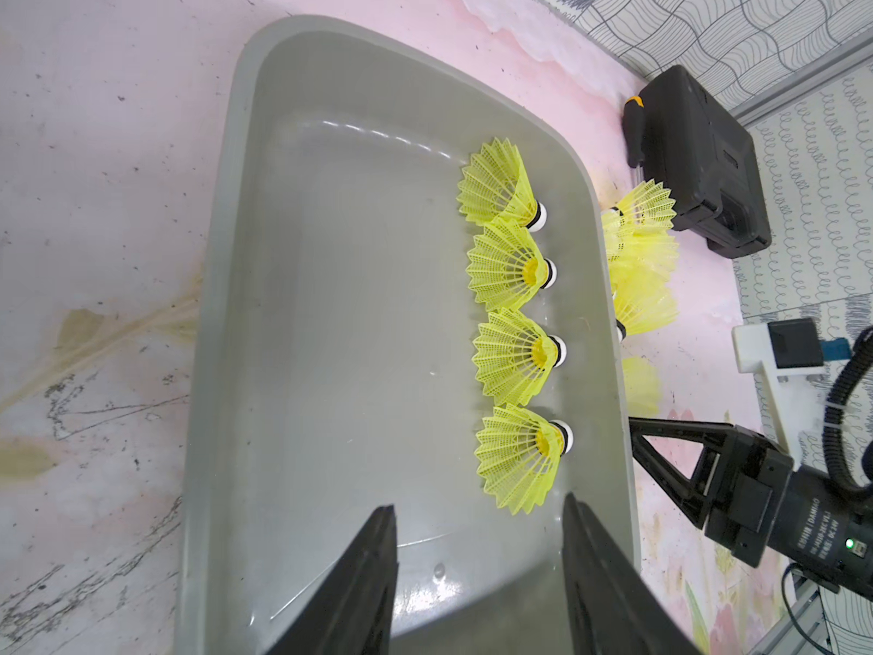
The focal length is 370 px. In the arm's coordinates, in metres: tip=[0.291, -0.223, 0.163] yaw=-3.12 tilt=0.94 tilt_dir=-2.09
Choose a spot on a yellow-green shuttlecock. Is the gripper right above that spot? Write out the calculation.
Yellow-green shuttlecock: at (527, 442)
Going straight down, the gripper lands at: (334, 480)
Gap right in the image ≈ 0.131 m
Gap up in the image ≈ 0.017 m
Image right, in the arm's axes = (cos(yaw), sin(yaw)) = (cos(-3.12), sin(-3.12)) = (-1.000, -0.022)
Image up, in the arm's axes = (-sin(yaw), cos(yaw)) = (0.022, -1.000)
Move = gap right × image right + gap up × image up = 0.131 × (-1.000, -0.022) + 0.017 × (0.022, -1.000) = (-0.131, -0.020) m
Target = tip + move = (0.291, -0.223) + (-0.131, -0.020) = (0.160, -0.243) m
Length of the move = √((-0.131)² + (-0.020)²) = 0.133 m
Lined up (within 0.02 m)? 0.133 ≥ 0.02, so no
